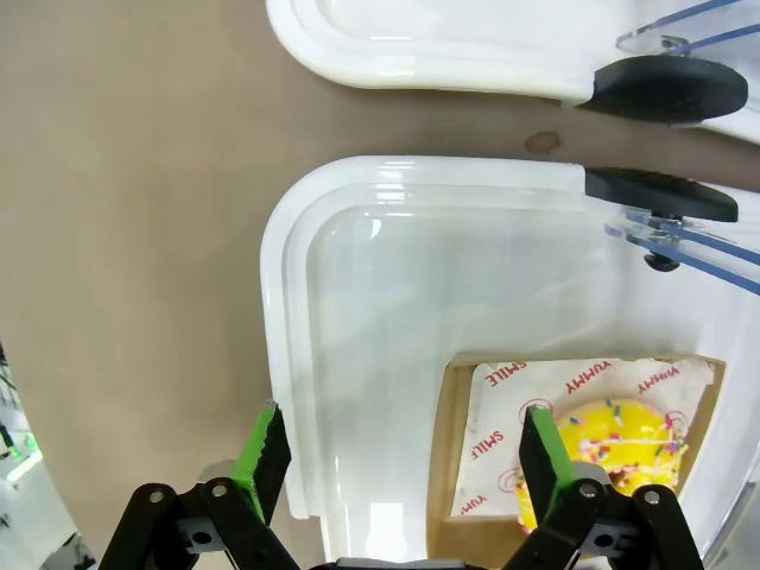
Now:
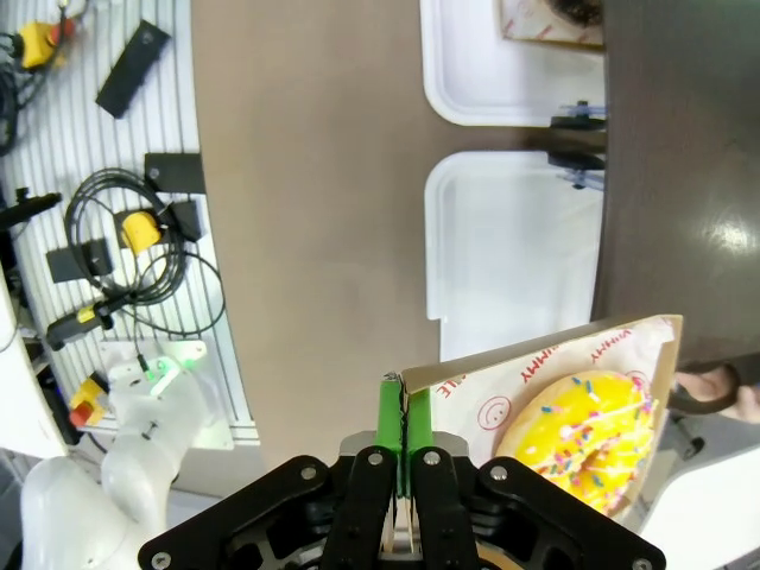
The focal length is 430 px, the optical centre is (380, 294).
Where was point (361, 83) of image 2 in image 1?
[168, 24]
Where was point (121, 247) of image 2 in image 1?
out of view
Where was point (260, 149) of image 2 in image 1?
[27, 165]
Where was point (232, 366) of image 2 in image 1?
hidden
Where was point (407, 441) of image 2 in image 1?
on the gripper
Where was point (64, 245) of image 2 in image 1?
out of view
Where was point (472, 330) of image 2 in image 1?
[391, 528]
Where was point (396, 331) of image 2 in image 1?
hidden
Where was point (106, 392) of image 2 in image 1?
out of view
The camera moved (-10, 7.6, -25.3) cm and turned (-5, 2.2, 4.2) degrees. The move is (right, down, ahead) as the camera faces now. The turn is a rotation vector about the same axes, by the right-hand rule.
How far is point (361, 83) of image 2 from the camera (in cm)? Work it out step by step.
Same point in image 1: (168, 24)
Lens distortion: too large to triangulate
Depth ≈ 39.9 cm
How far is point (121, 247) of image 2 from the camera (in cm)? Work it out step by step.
Same point in image 1: out of view, so can't triangulate
Depth ≈ 60.9 cm
